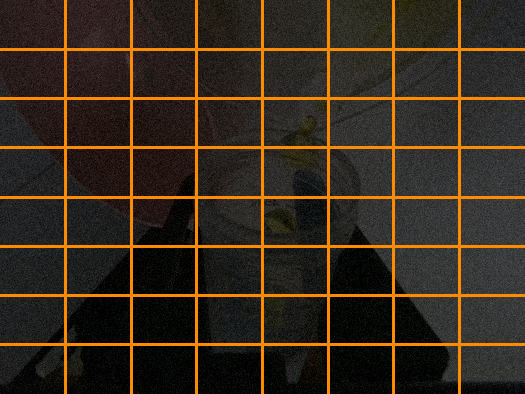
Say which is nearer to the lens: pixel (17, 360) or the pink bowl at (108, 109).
the pink bowl at (108, 109)
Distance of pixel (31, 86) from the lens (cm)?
20.1 centimeters
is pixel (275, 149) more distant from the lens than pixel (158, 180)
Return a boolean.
false
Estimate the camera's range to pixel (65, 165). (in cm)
22.3 centimeters
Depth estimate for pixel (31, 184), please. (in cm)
33.7 centimeters
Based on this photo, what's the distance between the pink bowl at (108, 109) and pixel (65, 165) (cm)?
4.8 centimeters
